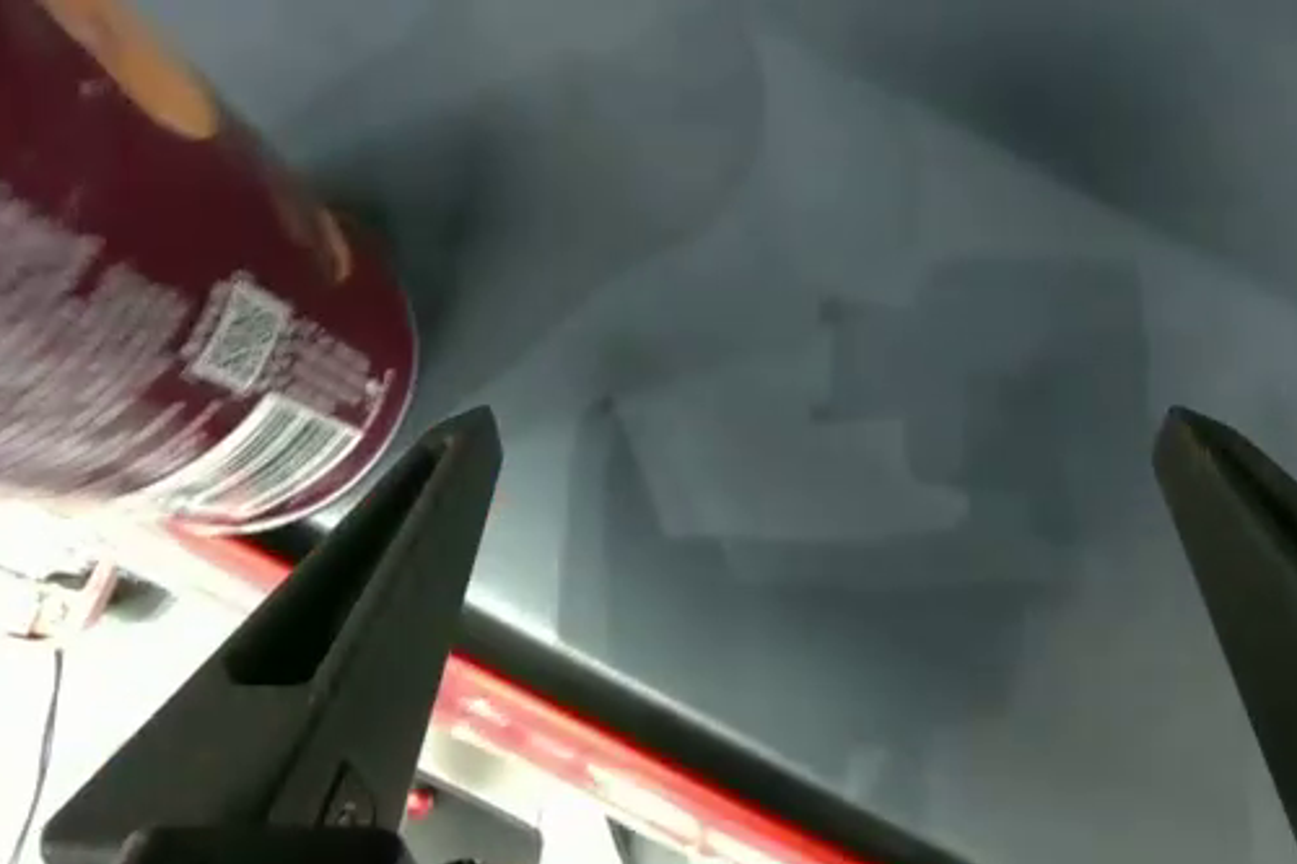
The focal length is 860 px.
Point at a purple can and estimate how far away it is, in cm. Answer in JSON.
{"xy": [141, 310], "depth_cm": 9.2}
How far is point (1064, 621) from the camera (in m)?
0.17
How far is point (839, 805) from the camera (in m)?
0.16
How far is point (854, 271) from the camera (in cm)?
17.8
